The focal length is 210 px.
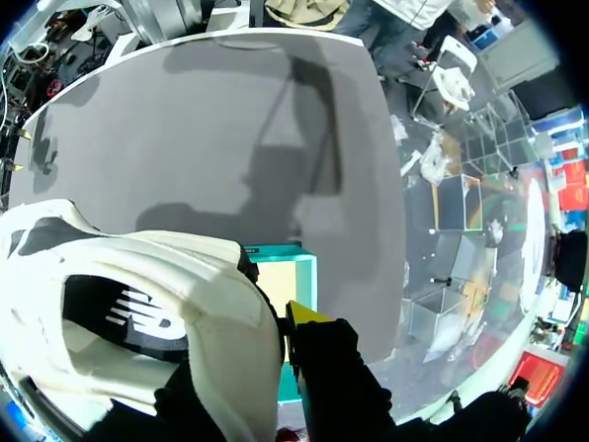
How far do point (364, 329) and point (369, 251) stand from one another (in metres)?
0.204

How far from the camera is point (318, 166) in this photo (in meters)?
0.447

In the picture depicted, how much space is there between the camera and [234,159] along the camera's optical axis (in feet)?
1.371

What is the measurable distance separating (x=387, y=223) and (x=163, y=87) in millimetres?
677

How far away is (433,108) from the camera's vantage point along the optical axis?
1.443 m

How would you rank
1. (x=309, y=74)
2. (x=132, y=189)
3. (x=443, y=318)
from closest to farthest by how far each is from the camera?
(x=132, y=189) → (x=309, y=74) → (x=443, y=318)

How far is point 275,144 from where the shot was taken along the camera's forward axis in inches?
17.04

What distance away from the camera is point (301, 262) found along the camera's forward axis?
1.197ft

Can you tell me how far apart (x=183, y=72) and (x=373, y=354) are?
36.58 inches

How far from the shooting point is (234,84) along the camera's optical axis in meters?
0.420

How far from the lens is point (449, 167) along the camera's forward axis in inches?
52.57

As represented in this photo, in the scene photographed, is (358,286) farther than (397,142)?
No

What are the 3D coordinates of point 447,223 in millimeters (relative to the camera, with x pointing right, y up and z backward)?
(1195, -15, -1316)

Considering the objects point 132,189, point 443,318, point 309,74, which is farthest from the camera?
point 443,318

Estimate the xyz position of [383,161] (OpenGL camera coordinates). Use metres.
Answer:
(0.225, 0.148, -0.476)

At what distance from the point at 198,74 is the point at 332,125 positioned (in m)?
0.374

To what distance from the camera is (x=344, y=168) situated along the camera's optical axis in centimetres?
45.7

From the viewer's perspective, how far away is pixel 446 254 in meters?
1.464

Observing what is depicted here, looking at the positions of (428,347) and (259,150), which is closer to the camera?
(259,150)

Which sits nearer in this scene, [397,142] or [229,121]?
[229,121]

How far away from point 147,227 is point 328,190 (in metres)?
0.412

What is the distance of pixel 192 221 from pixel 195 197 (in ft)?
0.165

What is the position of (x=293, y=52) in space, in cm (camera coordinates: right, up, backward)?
(0.5, 47.1, -44.8)
